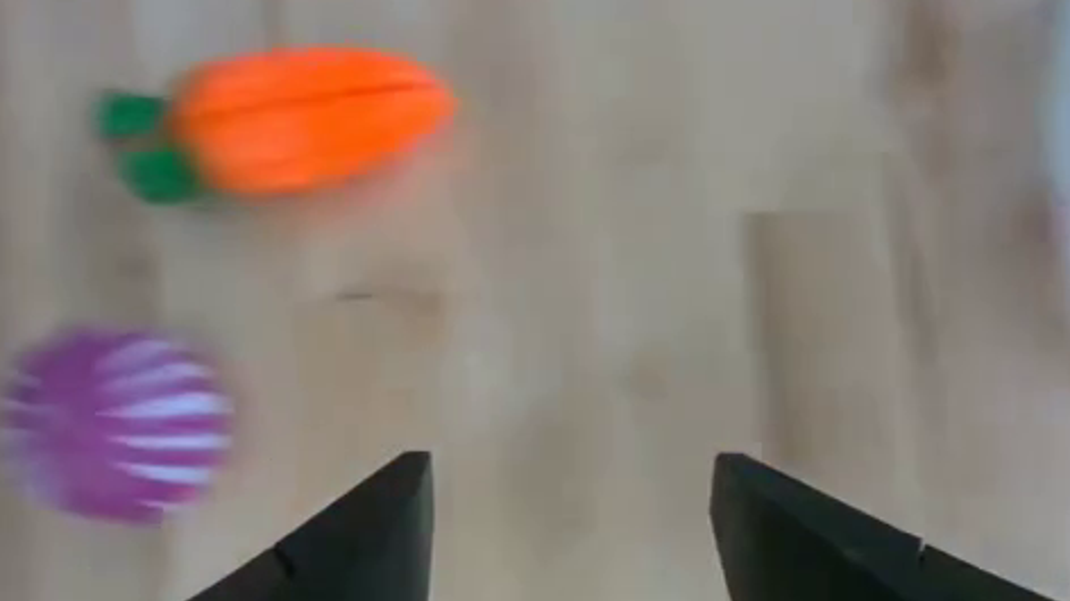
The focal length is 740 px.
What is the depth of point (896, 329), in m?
0.212
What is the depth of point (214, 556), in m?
0.223
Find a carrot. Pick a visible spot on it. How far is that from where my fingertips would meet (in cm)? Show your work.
Where the fingertips would meet: pixel (593, 488), depth ≈ 10.9 cm
Carrot: pixel (302, 119), depth ≈ 19.5 cm
Forward = object depth - fingertip depth = 19.5 - 10.9 = 8.6 cm
Right of the fingertips ≈ -6.9 cm
Down from the fingertips ≈ -8.3 cm
Distance = √(forward² + right² + down²) = √(8.6² + (-6.9)² + (-8.3)²) = 13.8 cm
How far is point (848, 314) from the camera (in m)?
0.214
